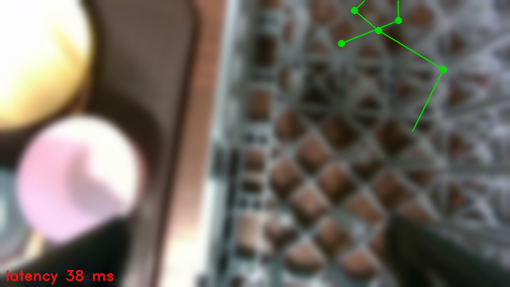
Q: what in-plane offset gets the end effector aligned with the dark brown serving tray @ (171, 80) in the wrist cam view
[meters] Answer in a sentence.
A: I'd say 0.095 m left and 0.013 m up.
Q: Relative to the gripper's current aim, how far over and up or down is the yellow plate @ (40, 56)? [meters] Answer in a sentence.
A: Move 0.258 m left and 0.038 m up.
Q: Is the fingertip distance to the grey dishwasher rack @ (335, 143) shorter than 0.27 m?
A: yes
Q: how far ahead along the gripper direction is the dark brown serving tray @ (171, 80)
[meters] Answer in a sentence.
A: I'd say 0.228 m.
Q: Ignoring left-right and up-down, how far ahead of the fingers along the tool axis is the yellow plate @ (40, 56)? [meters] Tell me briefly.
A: Looks like 0.251 m.
